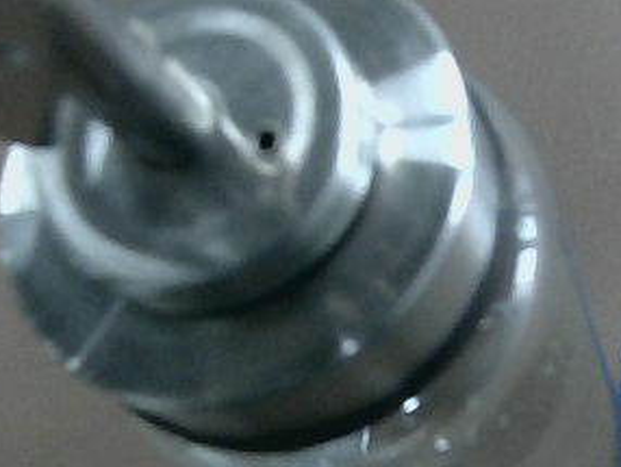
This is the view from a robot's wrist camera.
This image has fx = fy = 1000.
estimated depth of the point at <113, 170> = 10 cm
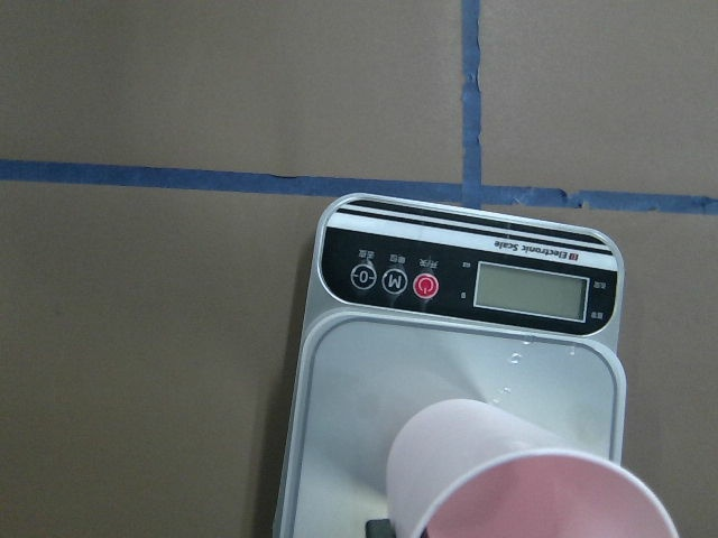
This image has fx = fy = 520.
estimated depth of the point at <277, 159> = 26 cm
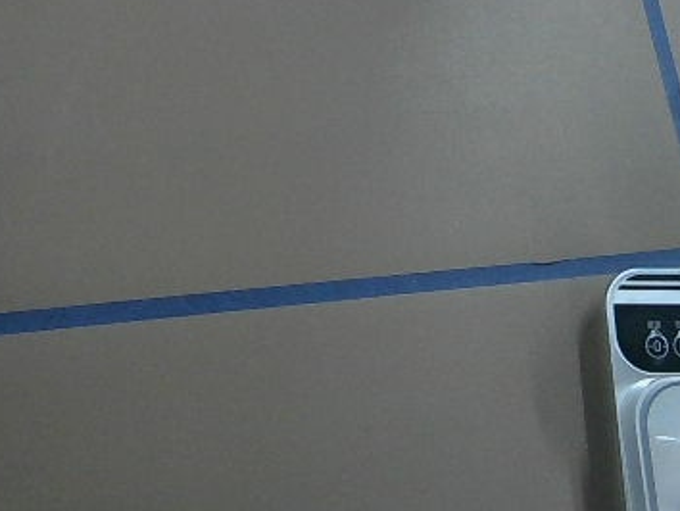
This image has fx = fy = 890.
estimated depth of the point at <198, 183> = 44 cm
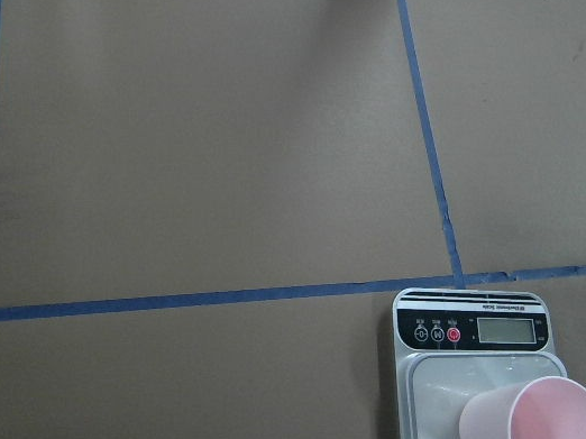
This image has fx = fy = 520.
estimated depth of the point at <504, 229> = 50 cm
